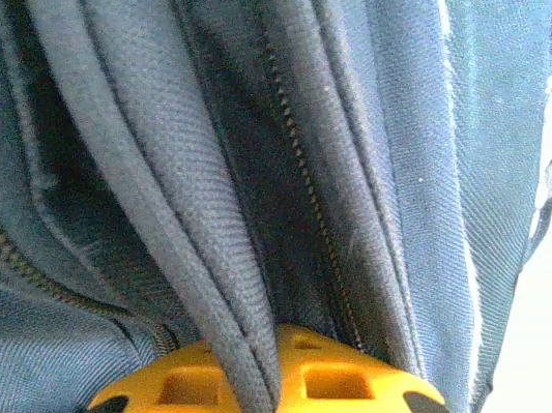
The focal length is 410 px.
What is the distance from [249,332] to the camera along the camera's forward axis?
2.31 inches

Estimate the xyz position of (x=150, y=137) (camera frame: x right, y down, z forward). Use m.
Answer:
(-0.016, -0.009, 0.049)

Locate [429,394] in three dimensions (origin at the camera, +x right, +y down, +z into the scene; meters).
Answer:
(0.024, 0.029, 0.063)

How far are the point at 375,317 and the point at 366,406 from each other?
2.1 cm

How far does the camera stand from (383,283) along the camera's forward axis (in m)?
0.075

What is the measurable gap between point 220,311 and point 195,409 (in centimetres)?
1.7

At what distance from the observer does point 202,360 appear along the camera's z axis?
0.242 feet

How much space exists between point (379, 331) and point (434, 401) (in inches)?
0.72

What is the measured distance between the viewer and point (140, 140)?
0.049 meters

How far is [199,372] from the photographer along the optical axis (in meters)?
0.072

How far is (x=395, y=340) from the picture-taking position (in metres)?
0.077

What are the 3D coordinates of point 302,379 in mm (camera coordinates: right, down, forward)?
(4, 29, 68)

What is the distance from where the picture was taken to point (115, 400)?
62 mm

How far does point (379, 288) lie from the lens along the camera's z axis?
0.248 ft

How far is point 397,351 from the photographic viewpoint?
0.077m
